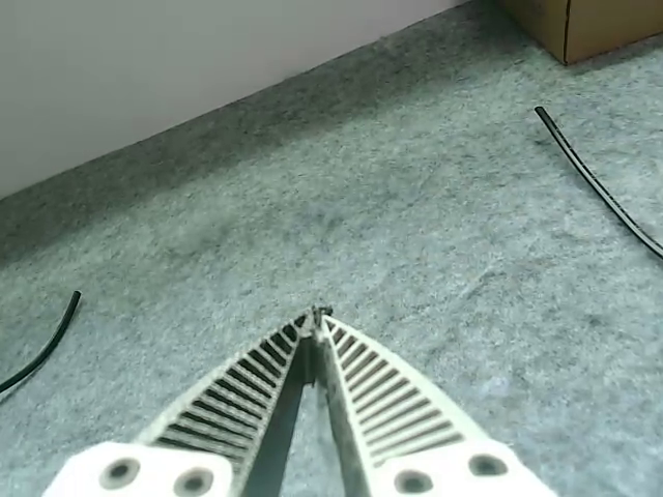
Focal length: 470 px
1. Which has more distance from the camera: pixel (374, 246) or pixel (329, 105)? Answer in a sentence.
From the camera's viewpoint, the farther of pixel (329, 105) and pixel (374, 246) is pixel (329, 105).
2. Compute the depth of pixel (398, 203) in camera coordinates. Answer in a sentence.
Seen from the camera, pixel (398, 203) lies at a depth of 0.288 meters.
3. What's the z-distance of pixel (182, 117) from the camera? Answer in a sentence.
Pixel (182, 117) sits 0.442 meters from the camera.
4. How far is pixel (259, 56) from where the picture was taken? Answer in a sentence.
Along the camera's viewing axis, pixel (259, 56) is 0.420 meters out.
5. Tell me the distance from the viewpoint to pixel (617, 163). Answer in a sentence.
The distance from the camera to pixel (617, 163) is 0.257 meters.
